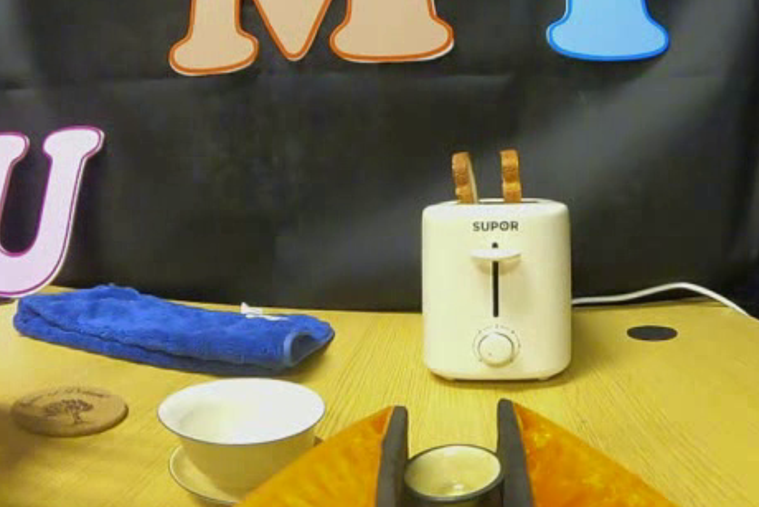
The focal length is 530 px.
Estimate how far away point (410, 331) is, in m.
0.642
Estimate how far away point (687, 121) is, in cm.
70.1
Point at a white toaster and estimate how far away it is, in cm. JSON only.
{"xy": [497, 271], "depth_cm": 44.8}
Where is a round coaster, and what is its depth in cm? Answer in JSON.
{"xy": [65, 412], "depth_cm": 28.5}
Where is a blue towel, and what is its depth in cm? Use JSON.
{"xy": [108, 321], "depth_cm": 46.4}
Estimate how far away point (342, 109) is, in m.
0.714
